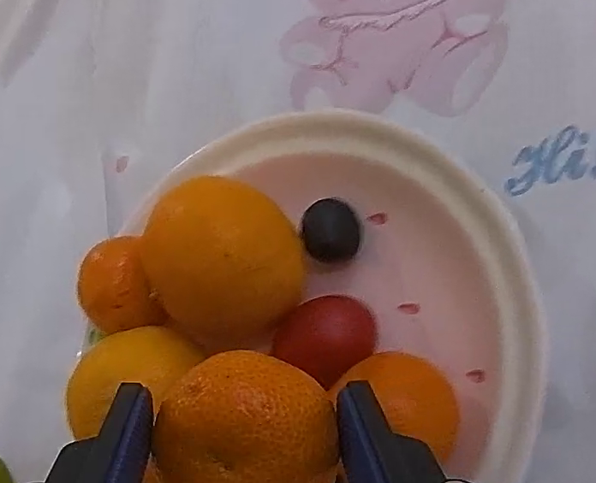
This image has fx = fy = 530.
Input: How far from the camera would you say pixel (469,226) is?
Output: roughly 165mm
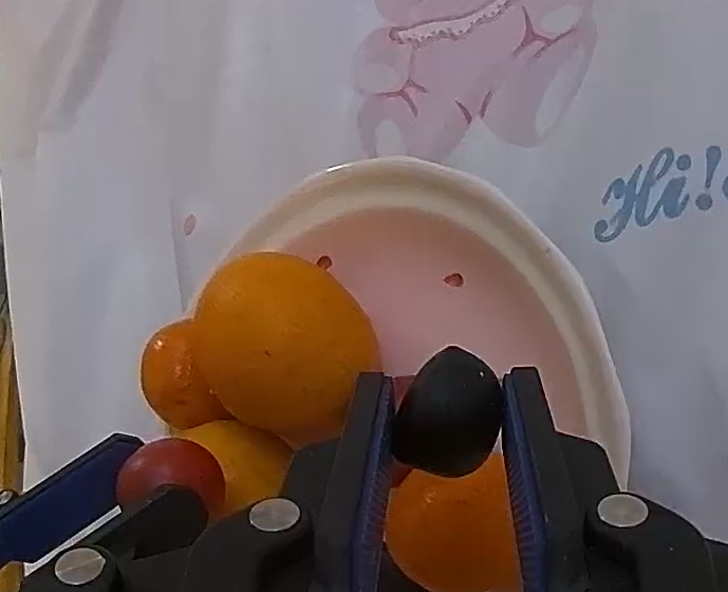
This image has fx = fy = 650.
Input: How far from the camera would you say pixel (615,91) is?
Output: roughly 177mm
